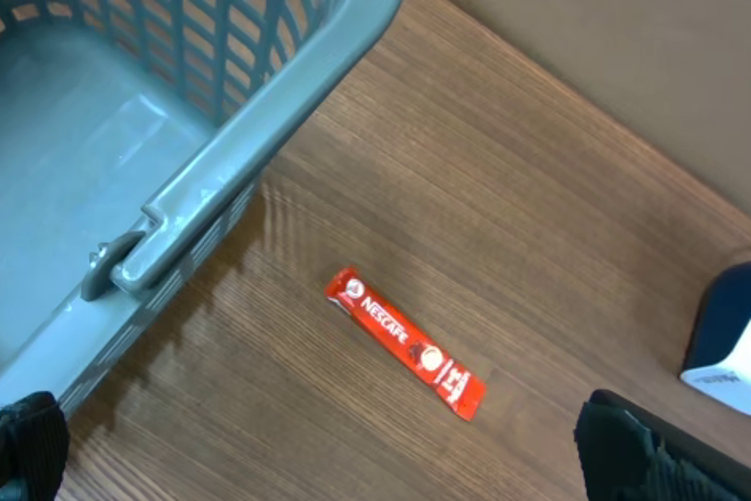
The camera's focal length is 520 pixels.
- Which way, and how far, should the hand shift sideways to be centered on the basket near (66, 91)?
- left 20.9 centimetres
- How far is the basket beyond where the jaws currently end, along the gripper axis?
- 35.4 centimetres
- Test item: indicate whether the slim red foil snack stick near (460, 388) is located left or right of the gripper.
- right
